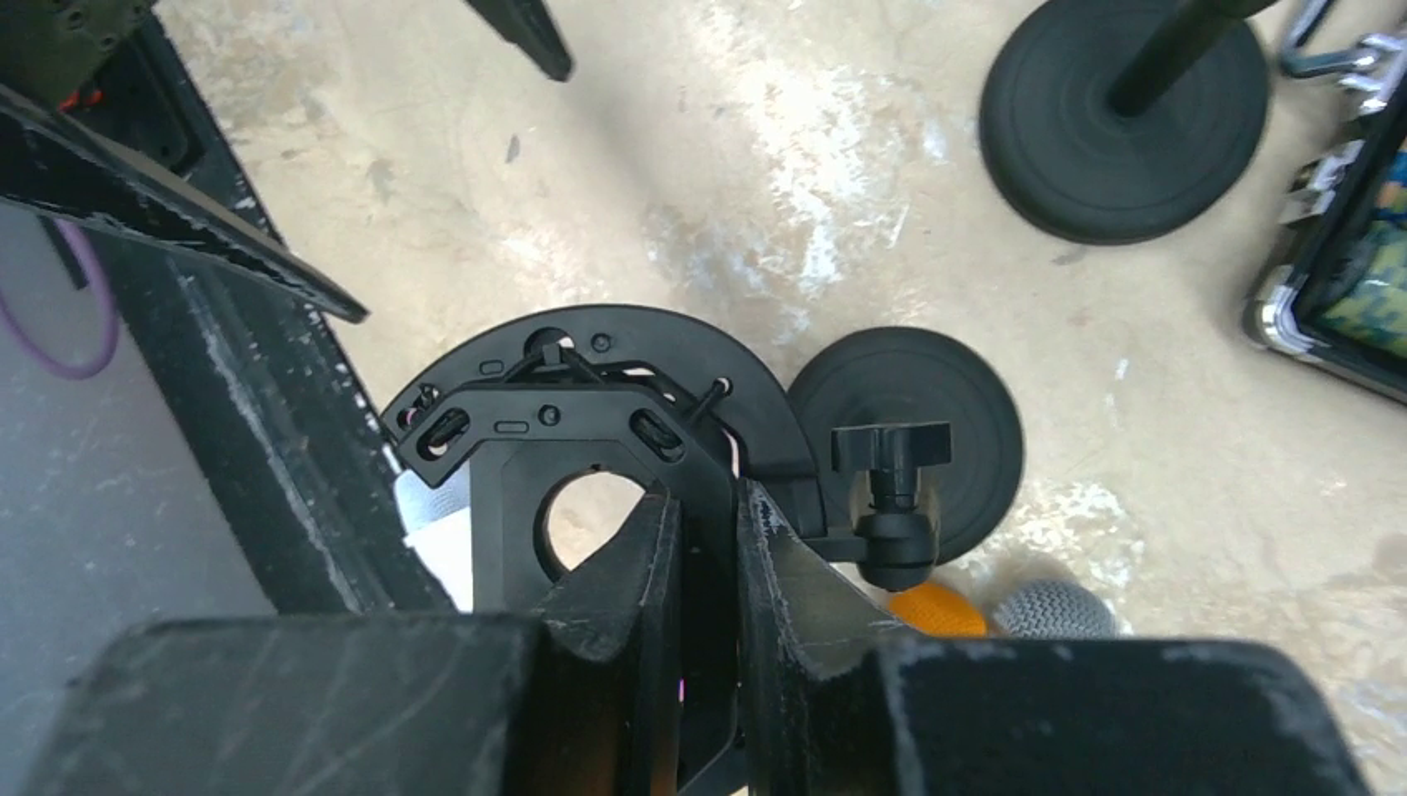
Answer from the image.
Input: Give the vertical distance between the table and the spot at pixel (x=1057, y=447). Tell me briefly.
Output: It's 0.0 cm up.
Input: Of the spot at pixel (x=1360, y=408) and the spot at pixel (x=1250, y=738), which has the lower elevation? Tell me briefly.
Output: The spot at pixel (x=1360, y=408) is lower.
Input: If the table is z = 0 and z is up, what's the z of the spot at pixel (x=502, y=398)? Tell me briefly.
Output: Its height is 22.0 cm.
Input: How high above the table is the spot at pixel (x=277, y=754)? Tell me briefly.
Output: Its height is 31.0 cm.
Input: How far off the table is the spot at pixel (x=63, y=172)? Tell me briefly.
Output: It's 23.5 cm up.
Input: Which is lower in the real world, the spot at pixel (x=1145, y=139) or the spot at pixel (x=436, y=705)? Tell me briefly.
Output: The spot at pixel (x=1145, y=139) is lower.
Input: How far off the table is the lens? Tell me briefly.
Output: It's 33.9 cm up.
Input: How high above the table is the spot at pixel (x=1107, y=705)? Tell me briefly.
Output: It's 30.1 cm up.
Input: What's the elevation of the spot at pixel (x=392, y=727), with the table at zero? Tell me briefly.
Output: Its height is 30.9 cm.
